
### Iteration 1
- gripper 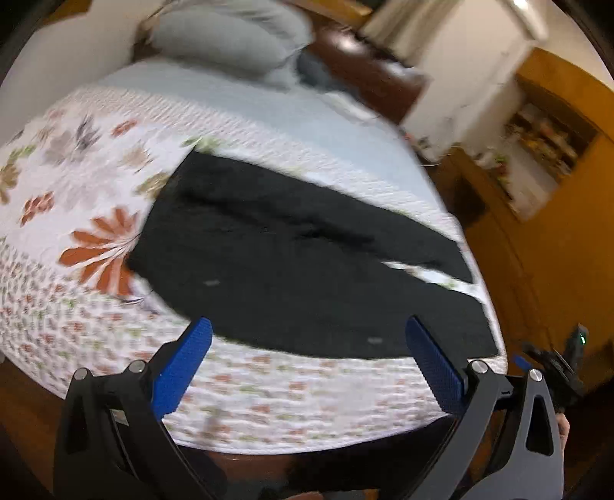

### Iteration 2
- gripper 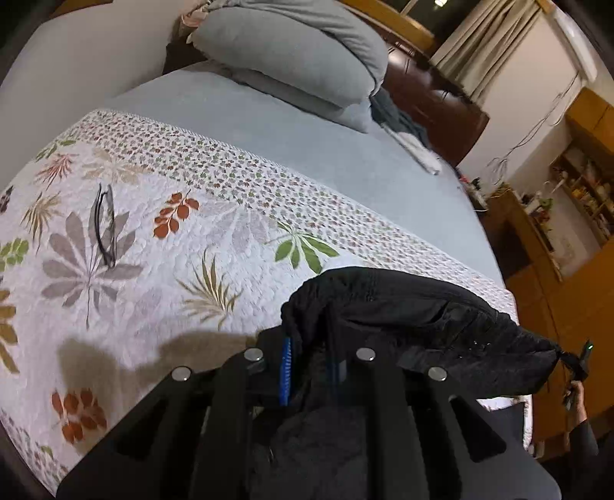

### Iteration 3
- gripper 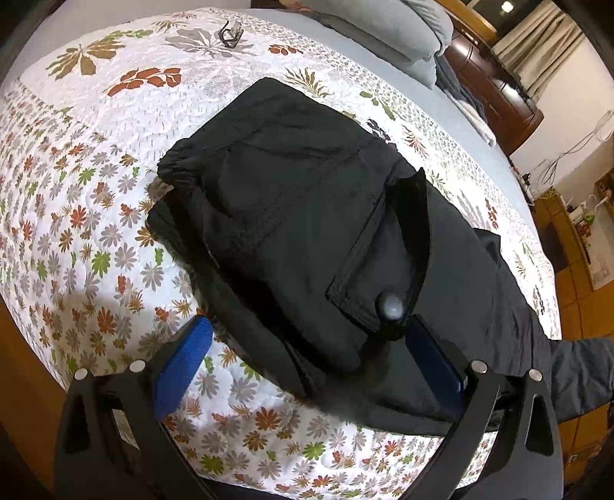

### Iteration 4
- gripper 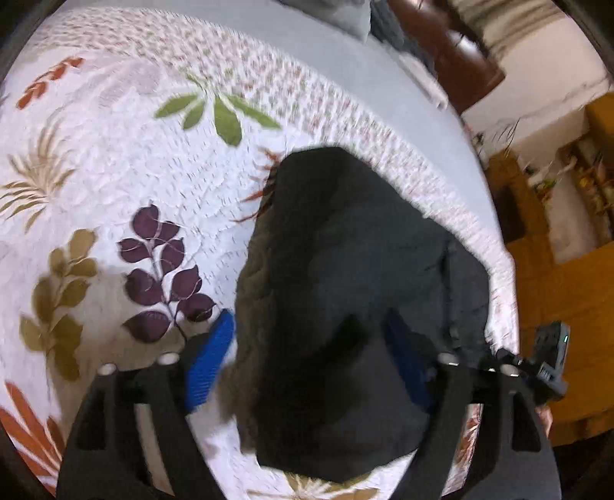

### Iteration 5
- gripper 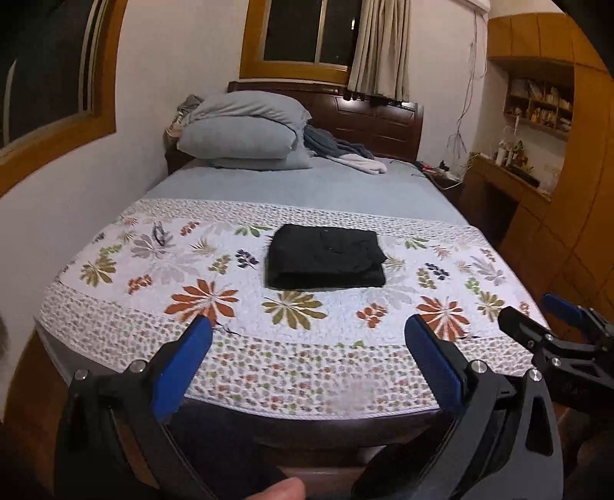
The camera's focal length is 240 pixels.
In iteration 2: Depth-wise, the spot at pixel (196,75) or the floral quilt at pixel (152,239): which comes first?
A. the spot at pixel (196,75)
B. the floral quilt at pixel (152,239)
B
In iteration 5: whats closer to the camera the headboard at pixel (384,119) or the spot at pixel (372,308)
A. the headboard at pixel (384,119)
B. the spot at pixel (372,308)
B
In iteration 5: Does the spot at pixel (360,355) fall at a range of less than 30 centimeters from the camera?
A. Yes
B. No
B
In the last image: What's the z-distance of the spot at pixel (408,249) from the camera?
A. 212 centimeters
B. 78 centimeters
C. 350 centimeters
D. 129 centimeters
B
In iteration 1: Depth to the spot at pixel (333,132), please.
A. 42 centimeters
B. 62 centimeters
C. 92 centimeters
C
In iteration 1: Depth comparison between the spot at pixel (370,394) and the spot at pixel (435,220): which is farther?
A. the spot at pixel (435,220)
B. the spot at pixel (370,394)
A
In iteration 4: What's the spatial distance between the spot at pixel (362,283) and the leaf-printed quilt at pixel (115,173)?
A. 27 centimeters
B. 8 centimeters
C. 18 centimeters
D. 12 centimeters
C
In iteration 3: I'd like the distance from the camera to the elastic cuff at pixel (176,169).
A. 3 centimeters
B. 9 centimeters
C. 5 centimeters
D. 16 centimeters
B
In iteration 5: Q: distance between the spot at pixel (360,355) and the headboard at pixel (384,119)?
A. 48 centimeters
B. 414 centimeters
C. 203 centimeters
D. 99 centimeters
C
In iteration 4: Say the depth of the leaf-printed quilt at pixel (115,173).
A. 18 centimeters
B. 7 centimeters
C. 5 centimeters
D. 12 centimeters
D
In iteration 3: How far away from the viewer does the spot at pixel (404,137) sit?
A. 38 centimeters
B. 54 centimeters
A
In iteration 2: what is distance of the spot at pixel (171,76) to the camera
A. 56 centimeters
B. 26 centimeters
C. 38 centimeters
A
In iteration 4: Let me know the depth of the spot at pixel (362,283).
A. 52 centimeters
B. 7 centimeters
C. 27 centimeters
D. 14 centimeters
D
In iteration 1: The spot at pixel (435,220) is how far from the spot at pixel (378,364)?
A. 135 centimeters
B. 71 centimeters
B
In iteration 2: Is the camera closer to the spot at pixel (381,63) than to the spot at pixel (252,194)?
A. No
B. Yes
A
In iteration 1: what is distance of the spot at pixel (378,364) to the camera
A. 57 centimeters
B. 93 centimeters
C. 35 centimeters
C
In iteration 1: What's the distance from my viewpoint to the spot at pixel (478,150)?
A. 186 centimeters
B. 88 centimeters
A
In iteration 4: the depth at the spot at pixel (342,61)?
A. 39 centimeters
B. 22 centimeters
A
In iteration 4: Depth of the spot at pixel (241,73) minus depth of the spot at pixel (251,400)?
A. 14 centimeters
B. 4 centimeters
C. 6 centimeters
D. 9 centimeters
D
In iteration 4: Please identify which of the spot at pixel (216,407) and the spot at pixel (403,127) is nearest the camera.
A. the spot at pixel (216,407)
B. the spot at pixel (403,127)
A
